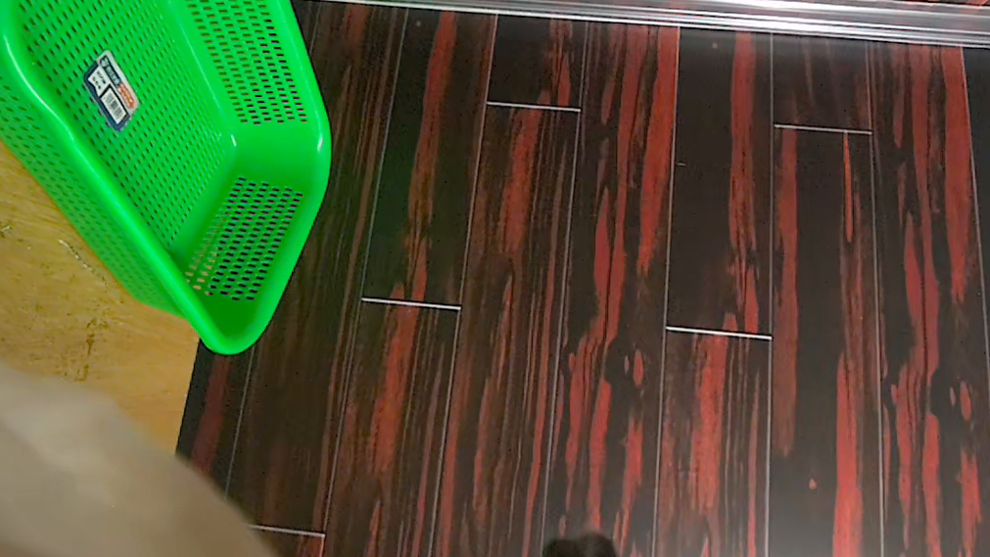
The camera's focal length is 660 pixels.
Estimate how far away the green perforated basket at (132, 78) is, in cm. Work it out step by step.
Real span ≈ 23.9 cm
Edges: (43, 184), (289, 3)
Span in pixels = √((289 - 43)² + (184 - 3)²) = 305 px
Distance = focal length × real span / span in pixels = 660 × 23.9 / 305 = 51.7 cm
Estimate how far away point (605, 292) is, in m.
0.73
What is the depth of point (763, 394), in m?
0.70
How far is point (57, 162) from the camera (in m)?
0.43
